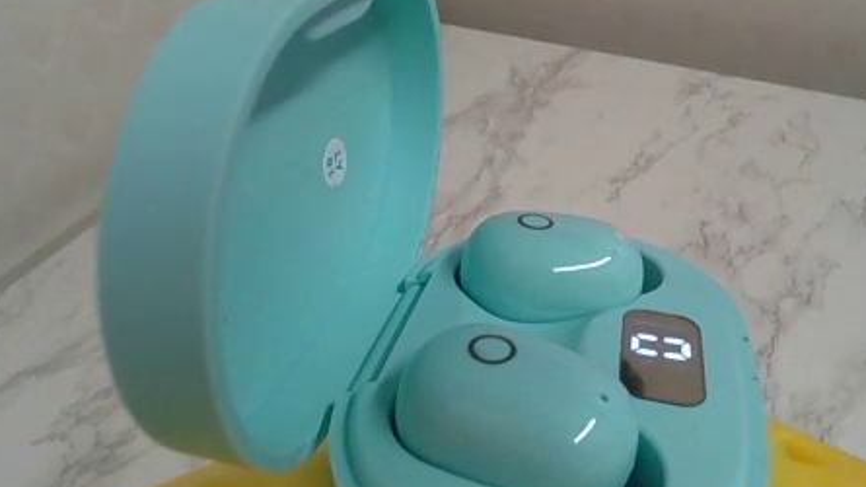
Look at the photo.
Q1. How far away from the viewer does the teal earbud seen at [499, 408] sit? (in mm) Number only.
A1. 61

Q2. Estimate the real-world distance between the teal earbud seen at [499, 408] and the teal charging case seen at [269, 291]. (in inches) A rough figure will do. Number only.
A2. 1

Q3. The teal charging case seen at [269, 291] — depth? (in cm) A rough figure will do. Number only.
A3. 7

